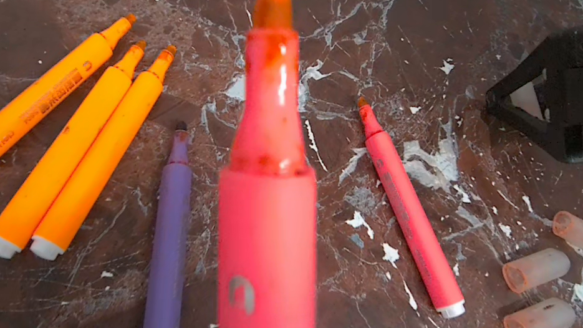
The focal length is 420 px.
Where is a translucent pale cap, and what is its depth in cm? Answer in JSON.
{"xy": [582, 235], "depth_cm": 25.9}
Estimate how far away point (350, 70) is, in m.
0.28
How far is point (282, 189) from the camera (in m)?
0.06
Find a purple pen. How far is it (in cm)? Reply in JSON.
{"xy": [166, 272], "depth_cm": 19.1}
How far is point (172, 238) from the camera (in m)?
0.20
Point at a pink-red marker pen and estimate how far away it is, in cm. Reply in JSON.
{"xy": [266, 181], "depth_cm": 5.7}
